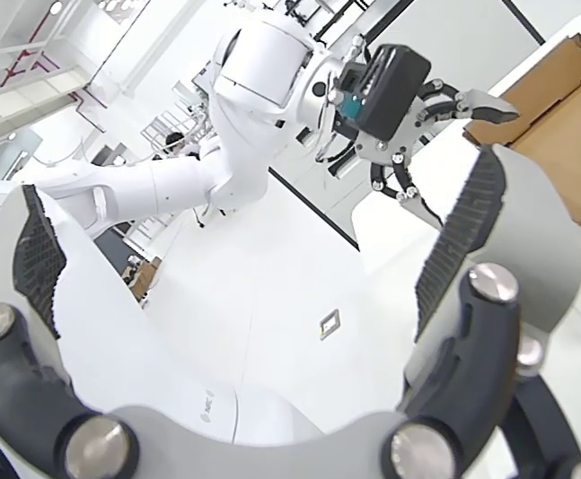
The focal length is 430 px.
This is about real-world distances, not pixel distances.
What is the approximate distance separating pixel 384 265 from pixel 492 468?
37.7cm

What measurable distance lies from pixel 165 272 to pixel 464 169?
14.935 ft

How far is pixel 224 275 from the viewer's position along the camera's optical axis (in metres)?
3.781

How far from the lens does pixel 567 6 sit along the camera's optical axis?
7.171 ft

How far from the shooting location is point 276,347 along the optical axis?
243.1 centimetres

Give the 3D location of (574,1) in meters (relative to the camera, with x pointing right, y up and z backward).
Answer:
(1.529, 1.256, -2.151)

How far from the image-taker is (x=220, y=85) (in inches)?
16.55

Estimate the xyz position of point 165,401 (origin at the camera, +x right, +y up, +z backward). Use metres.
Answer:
(-0.131, -0.164, -0.461)

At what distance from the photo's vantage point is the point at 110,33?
527.7cm

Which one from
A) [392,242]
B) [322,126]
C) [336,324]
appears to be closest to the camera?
[322,126]

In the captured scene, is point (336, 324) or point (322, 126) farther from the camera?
point (336, 324)

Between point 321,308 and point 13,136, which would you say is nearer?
point 321,308

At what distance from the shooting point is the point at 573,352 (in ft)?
1.389

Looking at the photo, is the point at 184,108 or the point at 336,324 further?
the point at 184,108

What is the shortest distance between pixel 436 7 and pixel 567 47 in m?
0.406

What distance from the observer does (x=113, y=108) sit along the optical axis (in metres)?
5.415

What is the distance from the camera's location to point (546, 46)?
776mm

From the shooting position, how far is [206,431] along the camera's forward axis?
47.5 cm

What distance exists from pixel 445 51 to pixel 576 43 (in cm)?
40.9

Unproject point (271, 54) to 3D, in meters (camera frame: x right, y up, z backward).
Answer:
(-0.023, 0.177, -0.397)

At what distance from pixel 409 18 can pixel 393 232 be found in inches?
20.63

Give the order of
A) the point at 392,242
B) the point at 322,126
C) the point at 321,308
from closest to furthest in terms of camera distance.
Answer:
1. the point at 322,126
2. the point at 392,242
3. the point at 321,308

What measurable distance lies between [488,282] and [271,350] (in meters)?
2.472
